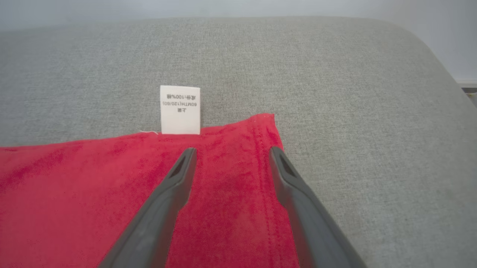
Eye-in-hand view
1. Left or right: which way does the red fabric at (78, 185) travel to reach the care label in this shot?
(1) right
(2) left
(1)
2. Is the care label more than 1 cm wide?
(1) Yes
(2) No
(1)
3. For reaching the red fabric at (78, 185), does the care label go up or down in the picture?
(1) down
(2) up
(1)
